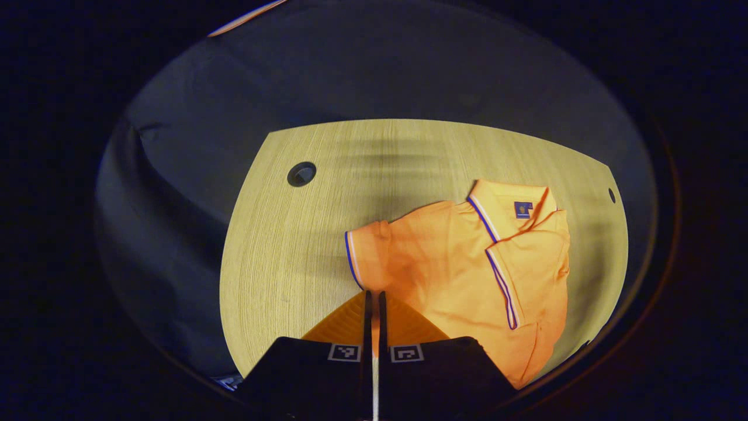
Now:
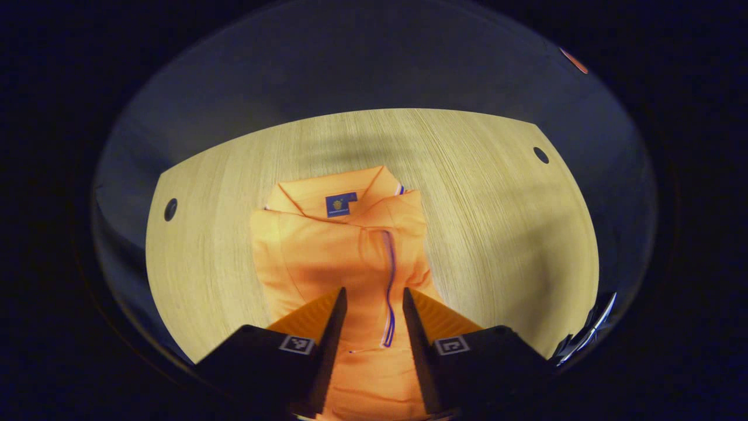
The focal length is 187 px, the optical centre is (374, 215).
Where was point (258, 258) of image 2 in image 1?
[466, 244]
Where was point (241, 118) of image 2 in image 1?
[426, 103]
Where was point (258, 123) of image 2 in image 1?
[438, 114]
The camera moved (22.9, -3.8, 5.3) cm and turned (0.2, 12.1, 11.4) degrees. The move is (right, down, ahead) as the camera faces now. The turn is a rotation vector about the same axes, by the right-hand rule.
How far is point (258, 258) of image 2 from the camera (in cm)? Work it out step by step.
In image 1: (466, 244)
Lens distortion: too large to triangulate
Estimated depth ≈ 20.0 cm
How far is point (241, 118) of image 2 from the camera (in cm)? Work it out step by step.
In image 1: (426, 103)
Lens distortion: too large to triangulate
Estimated depth ≈ 22.9 cm
